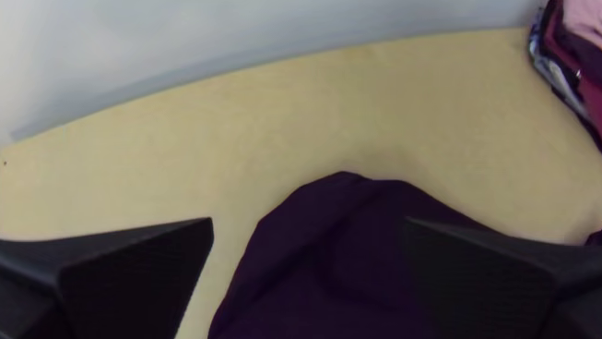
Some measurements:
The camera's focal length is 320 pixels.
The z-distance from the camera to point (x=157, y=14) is 13 in.
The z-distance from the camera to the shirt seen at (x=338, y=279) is 12 in.
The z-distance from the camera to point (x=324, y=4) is 16 in.
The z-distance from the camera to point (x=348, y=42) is 19 in.
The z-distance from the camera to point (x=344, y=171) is 14 in.
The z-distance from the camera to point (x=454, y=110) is 15 in.
